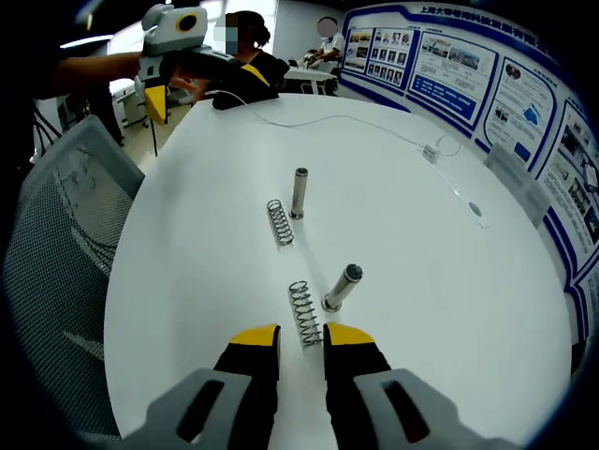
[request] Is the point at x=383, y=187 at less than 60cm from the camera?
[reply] Yes.
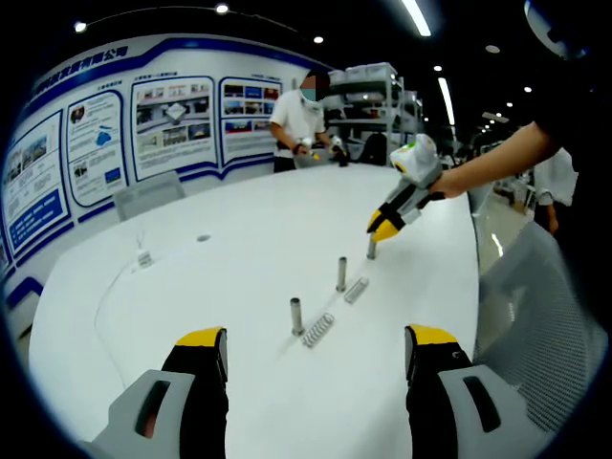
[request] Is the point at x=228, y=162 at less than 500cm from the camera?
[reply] Yes.
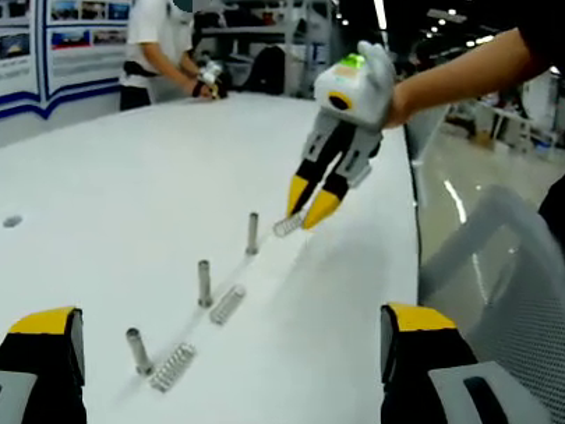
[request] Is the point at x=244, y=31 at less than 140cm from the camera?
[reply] No.
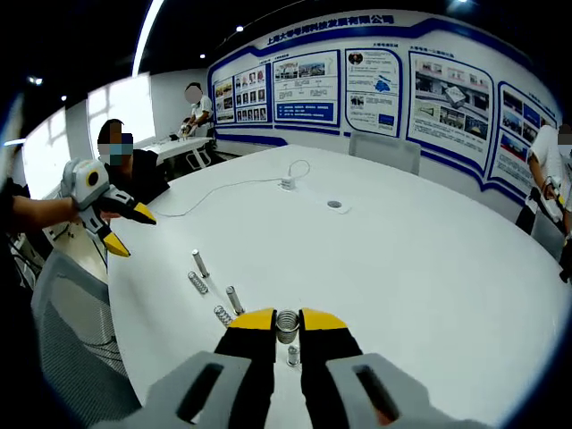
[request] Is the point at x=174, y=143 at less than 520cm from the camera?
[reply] Yes.
